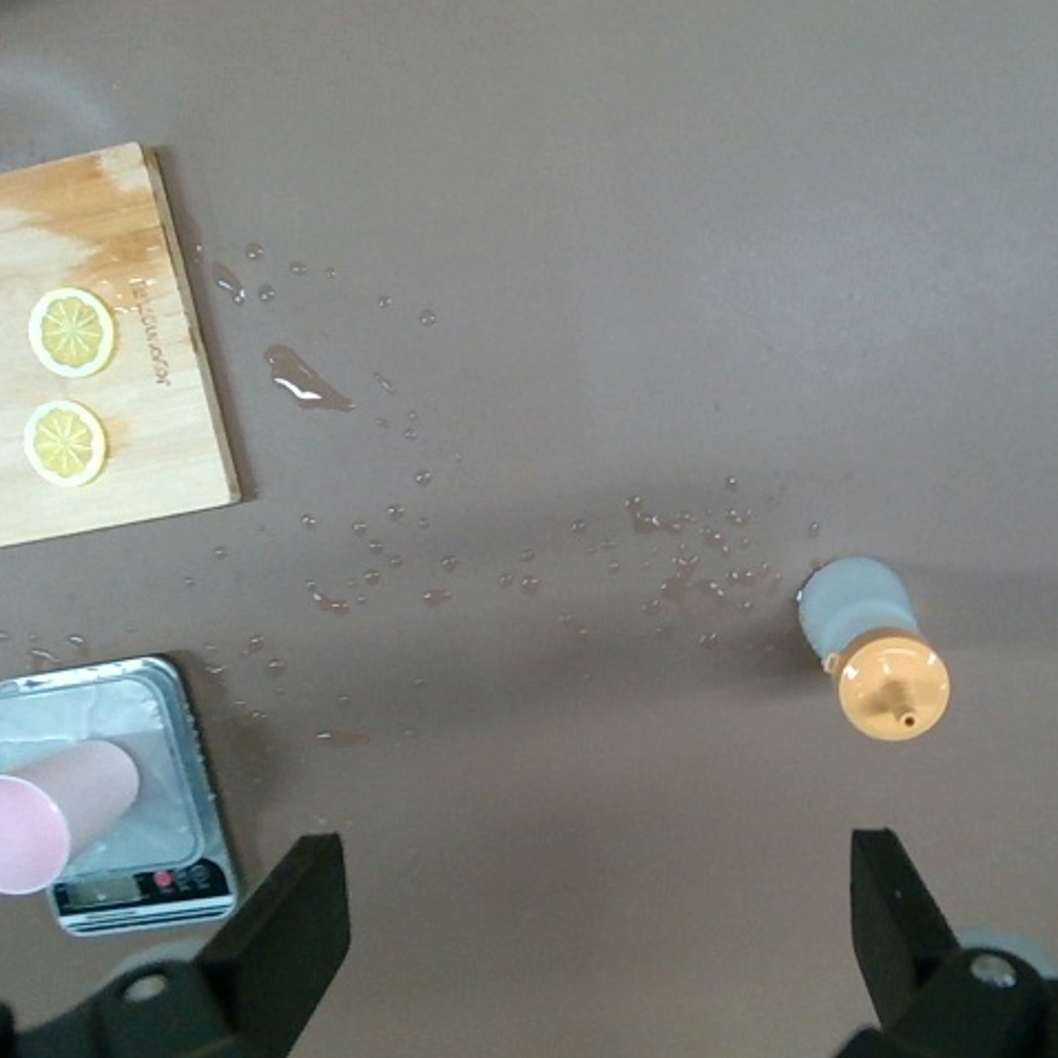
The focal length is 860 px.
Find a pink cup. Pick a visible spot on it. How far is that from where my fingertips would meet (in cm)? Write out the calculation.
Where the fingertips would meet: pixel (601, 842), depth ≈ 16.4 cm
Pink cup: pixel (16, 826), depth ≈ 51.2 cm
Ahead = object depth - fingertip depth = 51.2 - 16.4 = 34.8 cm
Right of the fingertips ≈ -37.6 cm
Down from the fingertips ≈ 11.9 cm
Distance = √(ahead² + right² + down²) = √(34.8² + (-37.6)² + 11.9²) = 52.6 cm
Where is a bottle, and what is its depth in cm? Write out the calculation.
Pixel: (857, 614)
Edge pixels: (829, 671), (916, 628)
Apparent span = √((916 - 829)² + (671 - 628)²) = 97 px
True span ≈ 5.0 cm
Distance = focal length · true span / apparent span = 860 · 5.0 / 97 = 44.3 cm
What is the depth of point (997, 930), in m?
0.60
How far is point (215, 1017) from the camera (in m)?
0.10
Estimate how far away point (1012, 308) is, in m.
0.53
